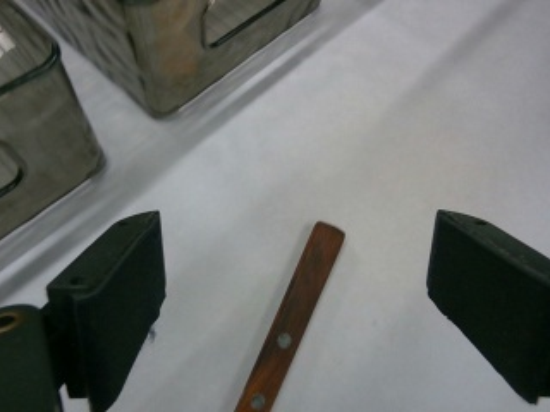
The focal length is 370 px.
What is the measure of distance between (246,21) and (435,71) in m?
0.136

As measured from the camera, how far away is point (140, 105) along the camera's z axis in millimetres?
211

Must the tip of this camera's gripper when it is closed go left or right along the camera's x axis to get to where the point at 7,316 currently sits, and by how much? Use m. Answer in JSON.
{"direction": "left", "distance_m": 0.054}

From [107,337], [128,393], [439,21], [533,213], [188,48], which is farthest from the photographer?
[439,21]

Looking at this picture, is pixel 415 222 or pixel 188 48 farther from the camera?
pixel 415 222

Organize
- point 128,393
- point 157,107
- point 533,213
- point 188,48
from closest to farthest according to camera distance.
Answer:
1. point 128,393
2. point 188,48
3. point 157,107
4. point 533,213

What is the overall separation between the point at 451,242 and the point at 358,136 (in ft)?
0.472

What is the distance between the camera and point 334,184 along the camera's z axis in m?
0.209

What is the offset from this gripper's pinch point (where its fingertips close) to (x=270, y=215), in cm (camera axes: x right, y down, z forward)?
(-1.0, -0.3, 8.3)

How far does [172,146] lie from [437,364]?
0.174 metres

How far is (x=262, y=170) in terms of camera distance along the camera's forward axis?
0.206 meters

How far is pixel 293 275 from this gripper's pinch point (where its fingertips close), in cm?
7.7

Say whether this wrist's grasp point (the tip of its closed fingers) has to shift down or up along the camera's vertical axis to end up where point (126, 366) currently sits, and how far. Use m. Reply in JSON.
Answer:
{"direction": "down", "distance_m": 0.026}

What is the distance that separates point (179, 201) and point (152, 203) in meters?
0.014

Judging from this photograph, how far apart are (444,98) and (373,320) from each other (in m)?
0.154

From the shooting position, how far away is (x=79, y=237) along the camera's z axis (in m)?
0.178

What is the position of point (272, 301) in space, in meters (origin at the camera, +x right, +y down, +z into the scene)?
(-0.001, 0.046, 0.179)

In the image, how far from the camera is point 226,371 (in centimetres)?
16.4

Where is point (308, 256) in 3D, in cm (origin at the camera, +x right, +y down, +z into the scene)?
(1.6, 2.5, 18.4)

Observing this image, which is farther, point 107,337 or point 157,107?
point 157,107

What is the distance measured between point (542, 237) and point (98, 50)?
0.266 meters

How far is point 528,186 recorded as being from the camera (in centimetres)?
22.7

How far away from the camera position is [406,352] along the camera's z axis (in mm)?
179

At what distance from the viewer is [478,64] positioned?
263mm

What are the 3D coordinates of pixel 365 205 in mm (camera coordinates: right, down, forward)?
(50, 0, 207)

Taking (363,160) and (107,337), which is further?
(363,160)

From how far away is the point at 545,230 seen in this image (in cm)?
21.7
